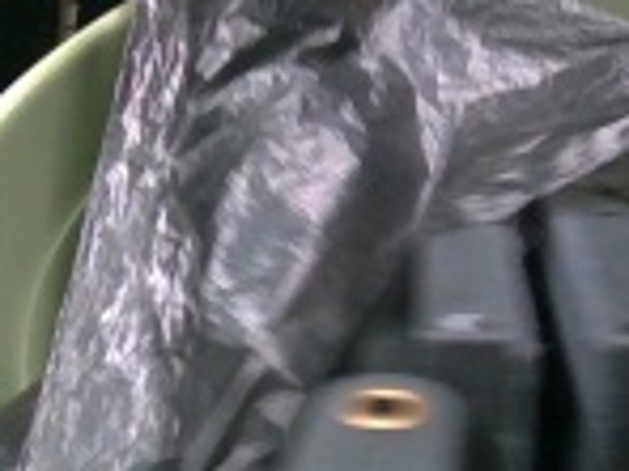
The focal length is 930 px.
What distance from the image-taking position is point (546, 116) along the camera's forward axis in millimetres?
134

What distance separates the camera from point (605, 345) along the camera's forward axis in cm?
7.3

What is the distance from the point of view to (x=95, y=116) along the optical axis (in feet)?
0.784

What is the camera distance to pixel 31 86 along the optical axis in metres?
0.225

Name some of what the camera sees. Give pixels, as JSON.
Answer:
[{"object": "bag", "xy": [316, 146]}]

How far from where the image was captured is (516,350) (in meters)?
0.076

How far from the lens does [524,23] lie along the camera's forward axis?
153mm

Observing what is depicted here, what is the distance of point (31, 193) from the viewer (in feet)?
0.721

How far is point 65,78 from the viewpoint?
23.2 cm
